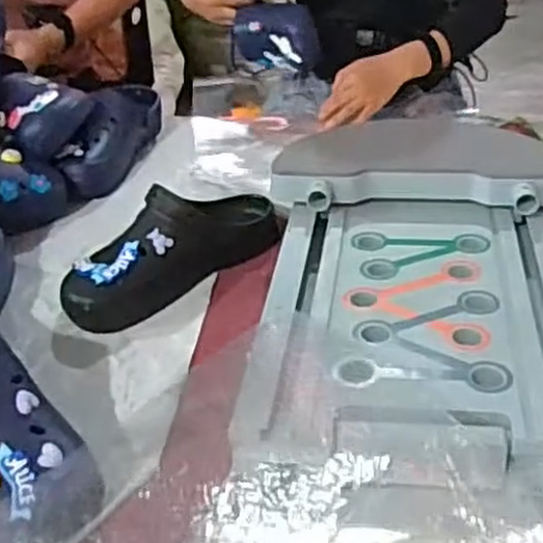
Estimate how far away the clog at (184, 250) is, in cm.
88.1
